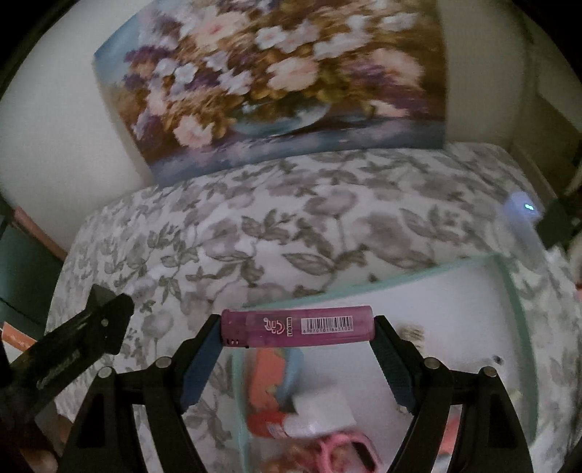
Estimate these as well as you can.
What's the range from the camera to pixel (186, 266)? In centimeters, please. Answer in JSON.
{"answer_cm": 29.2}

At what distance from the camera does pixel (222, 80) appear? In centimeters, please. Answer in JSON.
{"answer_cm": 25.5}

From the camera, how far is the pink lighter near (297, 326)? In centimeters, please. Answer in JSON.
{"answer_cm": 10.7}

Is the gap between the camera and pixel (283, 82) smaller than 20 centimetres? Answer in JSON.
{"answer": false}

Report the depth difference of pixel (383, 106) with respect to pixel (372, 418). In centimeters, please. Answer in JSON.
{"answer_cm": 11.2}

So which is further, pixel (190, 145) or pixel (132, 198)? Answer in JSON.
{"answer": "pixel (132, 198)"}

